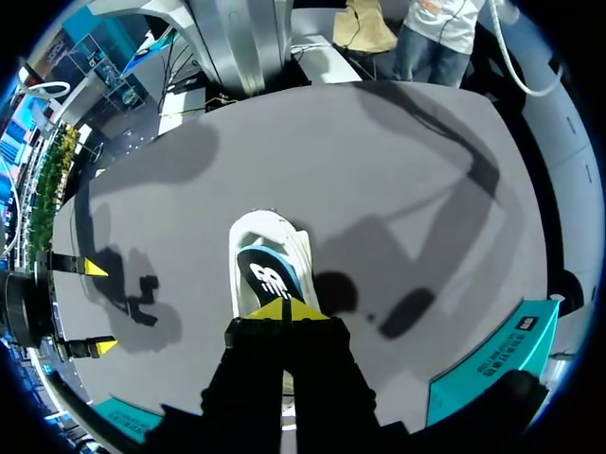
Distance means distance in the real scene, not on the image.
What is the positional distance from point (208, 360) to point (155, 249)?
20.4 centimetres

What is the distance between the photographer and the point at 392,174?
0.29m

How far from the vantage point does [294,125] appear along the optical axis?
0.31 meters

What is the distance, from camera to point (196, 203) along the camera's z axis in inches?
11.48

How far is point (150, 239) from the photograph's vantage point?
0.28 meters

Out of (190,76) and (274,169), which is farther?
(190,76)

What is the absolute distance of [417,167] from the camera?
29.1 cm

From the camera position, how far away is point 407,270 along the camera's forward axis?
10.27 inches

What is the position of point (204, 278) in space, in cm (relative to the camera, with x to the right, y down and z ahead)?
(-13.7, 7.8, 26.9)

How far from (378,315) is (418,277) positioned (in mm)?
86

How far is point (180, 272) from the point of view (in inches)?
10.67

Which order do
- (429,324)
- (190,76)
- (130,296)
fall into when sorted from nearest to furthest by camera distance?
(429,324) → (130,296) → (190,76)

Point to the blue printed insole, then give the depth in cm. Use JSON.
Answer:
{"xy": [269, 276], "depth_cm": 18.6}

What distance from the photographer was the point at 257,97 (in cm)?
33.1

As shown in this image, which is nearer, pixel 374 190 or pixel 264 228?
pixel 264 228

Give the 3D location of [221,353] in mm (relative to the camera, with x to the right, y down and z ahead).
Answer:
(-114, 193, 245)

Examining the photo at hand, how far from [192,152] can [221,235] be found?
0.17m

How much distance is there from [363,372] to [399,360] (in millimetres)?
61
